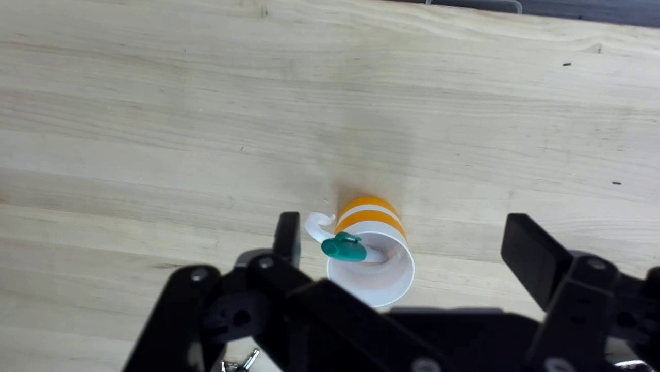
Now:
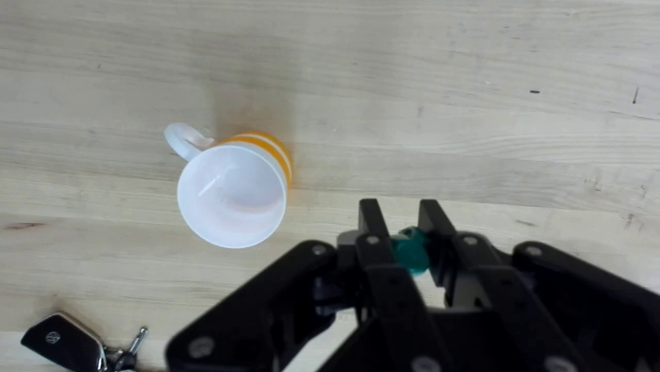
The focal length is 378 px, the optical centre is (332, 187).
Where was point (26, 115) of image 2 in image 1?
[179, 184]
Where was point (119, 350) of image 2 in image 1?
[235, 364]
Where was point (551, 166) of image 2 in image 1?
[624, 244]
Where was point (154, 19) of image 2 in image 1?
[291, 114]
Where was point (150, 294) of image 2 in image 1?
hidden
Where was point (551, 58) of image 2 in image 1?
[635, 156]
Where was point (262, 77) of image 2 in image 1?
[376, 162]
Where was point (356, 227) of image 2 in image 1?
[442, 283]
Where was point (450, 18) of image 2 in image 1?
[546, 121]
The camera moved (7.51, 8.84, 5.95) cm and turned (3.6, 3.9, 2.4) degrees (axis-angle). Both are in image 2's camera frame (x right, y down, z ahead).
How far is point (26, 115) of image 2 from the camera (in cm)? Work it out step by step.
Match in image 1: (179, 184)
Lens distortion: small
Without the rotation = (179, 184) rotated by (-3.6, -3.9, -2.4) degrees = (148, 215)
Shift in x = 148 - 26 = 122 px
Pixels from centre = 148 - 332 = -184 px
Depth = (focal length * move right - pixels from centre * move ahead) / shift = (378 * 7.51 - (-184) * 5.95) / 122 = (2838.78 - (-1094.8)) / 122 = 3933.58 / 122 = 32.2 cm
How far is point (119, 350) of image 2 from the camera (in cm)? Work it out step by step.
Match in image 1: (235, 364)
Lens distortion: small
Without the rotation = (235, 364) rotated by (-3.6, -3.9, -2.4) degrees = (212, 403)
Shift in x = 212 - 119 = 93 px
Pixels from centre = 212 - 332 = -120 px
Depth = (focal length * move right - pixels from centre * move ahead) / shift = (378 * 7.51 - (-120) * 5.95) / 93 = (2838.78 - (-714)) / 93 = 3552.78 / 93 = 38.2 cm
